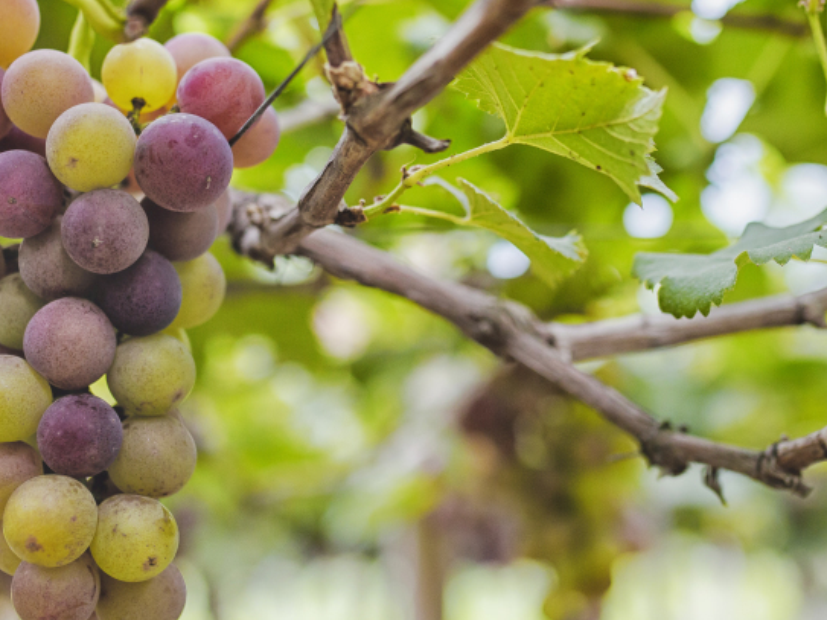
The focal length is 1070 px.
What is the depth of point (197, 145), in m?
0.256
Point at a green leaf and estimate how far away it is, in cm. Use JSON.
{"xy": [722, 265], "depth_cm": 32.3}
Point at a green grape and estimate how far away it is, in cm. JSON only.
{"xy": [51, 520], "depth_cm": 25.1}
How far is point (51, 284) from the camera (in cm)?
27.3
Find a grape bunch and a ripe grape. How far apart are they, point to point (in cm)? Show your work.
Grape bunch: at (72, 285), depth ≈ 27.4 cm
Ripe grape: at (183, 162), depth ≈ 25.5 cm
Gap across the image ≈ 4.5 cm
Depth gap = 27.4 - 25.5 = 1.9 cm
Total distance = √(gap across the image² + depth gap²) = √(4.5² + 1.9²) = 4.9 cm
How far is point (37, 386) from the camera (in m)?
0.266
